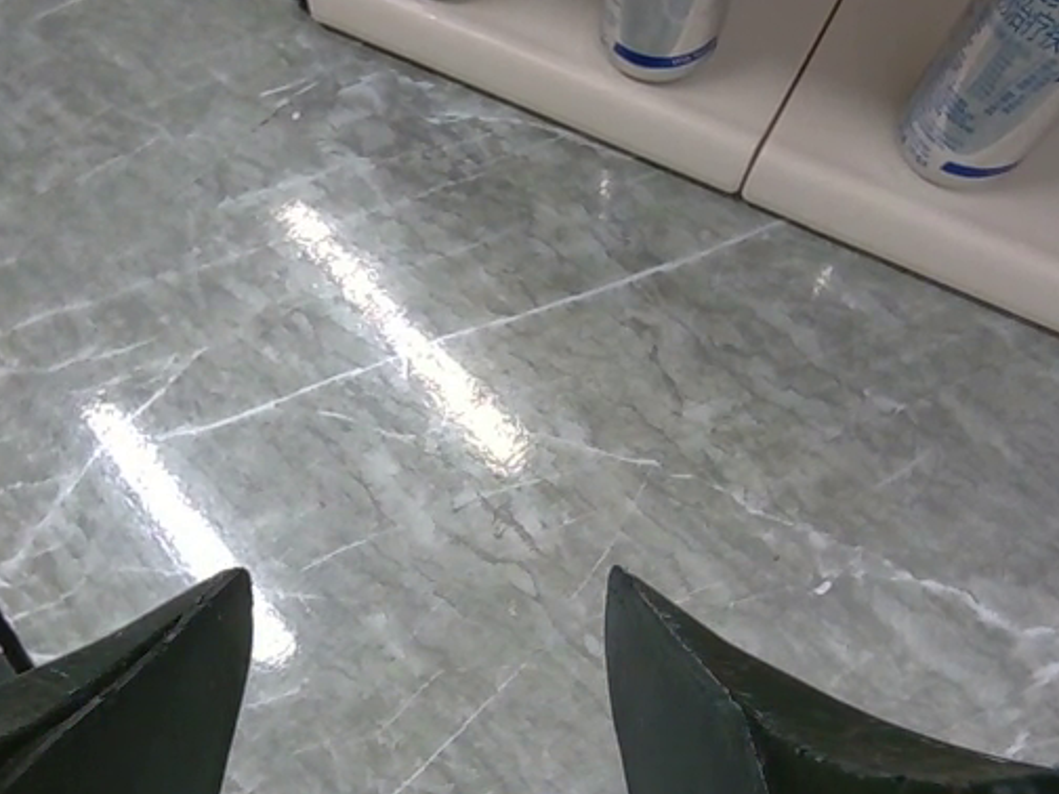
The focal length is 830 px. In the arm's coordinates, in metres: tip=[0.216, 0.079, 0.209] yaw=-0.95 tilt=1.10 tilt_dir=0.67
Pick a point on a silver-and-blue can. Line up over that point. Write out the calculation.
Silver-and-blue can: pixel (1028, 51)
Where the gripper would land: (496, 639)
Gap right in the picture ≈ 0.184 m
Gap up in the picture ≈ 0.185 m
Picture right, in the arm's axes = (cos(yaw), sin(yaw)) = (cos(-0.95), sin(-0.95)) = (0.582, -0.813)
Picture up, in the arm's axes = (-sin(yaw), cos(yaw)) = (0.813, 0.582)
Move = gap right · picture right + gap up · picture up = 0.184 · (0.582, -0.813) + 0.185 · (0.813, 0.582) = (0.257, -0.042) m
New position = tip + move = (0.216, 0.079) + (0.257, -0.042) = (0.473, 0.037) m
Distance to move = √(0.257² + (-0.042)²) = 0.260 m
Lined up before moving (within 0.02 m)? 0.260 ≥ 0.02, so no
